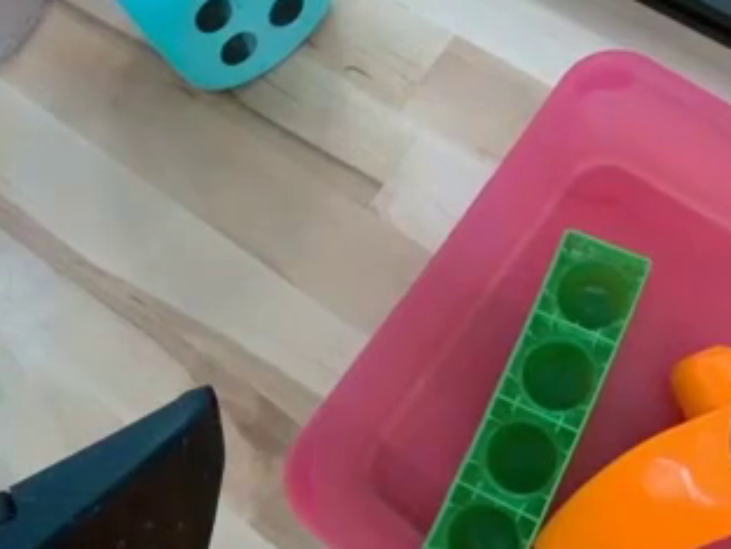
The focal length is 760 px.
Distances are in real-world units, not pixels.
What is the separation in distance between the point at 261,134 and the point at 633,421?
0.20 metres

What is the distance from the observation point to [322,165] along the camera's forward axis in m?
0.34

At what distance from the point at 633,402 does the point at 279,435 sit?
0.460ft

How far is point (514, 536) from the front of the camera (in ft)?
0.80

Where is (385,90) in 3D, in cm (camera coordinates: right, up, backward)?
(1.0, 8.1, -33.9)

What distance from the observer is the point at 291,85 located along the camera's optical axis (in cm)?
35.0

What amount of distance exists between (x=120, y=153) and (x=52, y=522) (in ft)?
1.03

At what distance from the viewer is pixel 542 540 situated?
0.24 metres

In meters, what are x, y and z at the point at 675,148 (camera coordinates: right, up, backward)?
(0.119, 0.048, -0.285)

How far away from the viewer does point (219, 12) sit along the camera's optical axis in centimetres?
30.6

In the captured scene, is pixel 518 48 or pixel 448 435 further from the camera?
pixel 518 48

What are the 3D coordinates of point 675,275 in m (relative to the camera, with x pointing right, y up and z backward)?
(0.122, 0.000, -0.290)

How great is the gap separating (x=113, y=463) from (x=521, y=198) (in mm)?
252

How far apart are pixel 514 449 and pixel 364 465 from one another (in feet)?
0.23

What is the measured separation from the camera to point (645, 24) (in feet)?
1.05

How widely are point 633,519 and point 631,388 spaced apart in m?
0.06

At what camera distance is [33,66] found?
1.269 ft

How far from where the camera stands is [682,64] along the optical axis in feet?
1.02

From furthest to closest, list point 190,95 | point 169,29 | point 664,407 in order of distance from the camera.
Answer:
point 190,95 > point 169,29 > point 664,407

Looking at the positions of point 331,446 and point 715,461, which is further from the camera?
point 331,446

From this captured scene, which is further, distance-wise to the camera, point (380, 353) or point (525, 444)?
point (380, 353)

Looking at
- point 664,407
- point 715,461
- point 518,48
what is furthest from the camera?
point 518,48

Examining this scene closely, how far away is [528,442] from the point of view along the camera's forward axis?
253 millimetres
